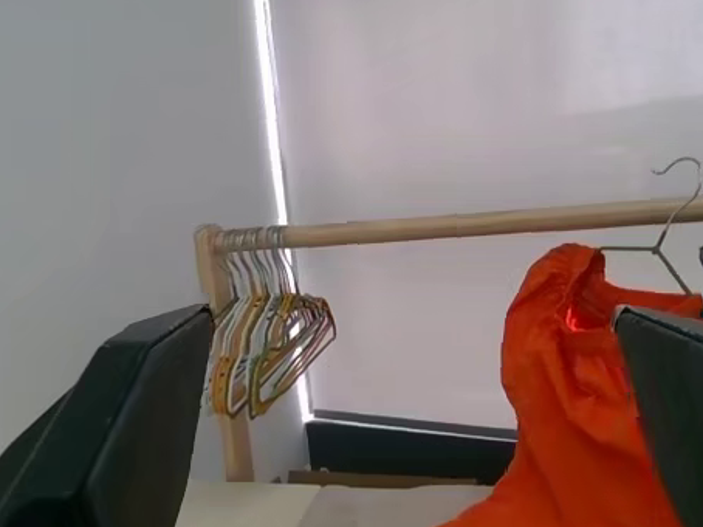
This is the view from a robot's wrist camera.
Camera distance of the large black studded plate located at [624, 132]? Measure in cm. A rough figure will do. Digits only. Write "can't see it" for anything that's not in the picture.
can't see it
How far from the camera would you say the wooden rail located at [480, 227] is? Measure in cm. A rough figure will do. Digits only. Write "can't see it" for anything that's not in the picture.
68
